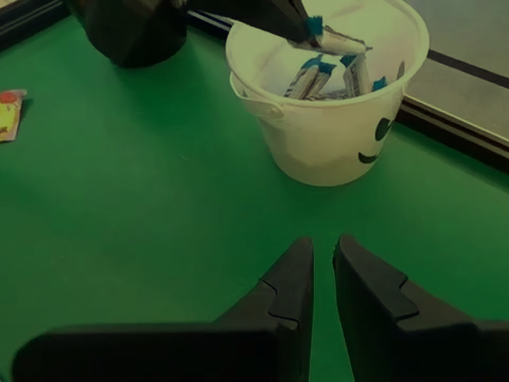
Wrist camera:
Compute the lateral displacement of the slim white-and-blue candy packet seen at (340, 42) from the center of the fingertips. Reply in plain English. The off-center distance of the slim white-and-blue candy packet seen at (340, 42) from the gripper centerline is 0.9 inches right.
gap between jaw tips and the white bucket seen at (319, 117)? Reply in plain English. Measured from the fingertips, the white bucket seen at (319, 117) is 5.1 inches away.
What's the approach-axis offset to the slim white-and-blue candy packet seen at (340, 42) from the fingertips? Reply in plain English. Looking down the gripper's axis, the fingertips are behind the slim white-and-blue candy packet seen at (340, 42) by 6.5 inches.
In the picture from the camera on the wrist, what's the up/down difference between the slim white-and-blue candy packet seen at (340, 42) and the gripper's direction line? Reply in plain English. Aligning the fingers with the slim white-and-blue candy packet seen at (340, 42), as seen in the wrist camera, takes a vertical move of 2.7 inches up.
